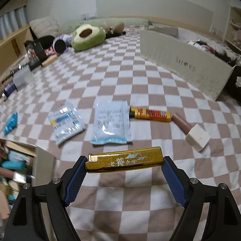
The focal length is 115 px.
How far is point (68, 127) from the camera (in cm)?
20.1
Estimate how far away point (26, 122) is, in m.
0.226
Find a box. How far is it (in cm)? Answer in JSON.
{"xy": [45, 162], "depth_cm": 14.1}
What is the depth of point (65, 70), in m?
0.349
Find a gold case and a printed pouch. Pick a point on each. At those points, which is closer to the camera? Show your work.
Gold case: pixel (125, 159), depth ≈ 10.6 cm
Printed pouch: pixel (112, 122), depth ≈ 20.5 cm
Comparison: 10.6 < 20.5
Closer to the camera: gold case
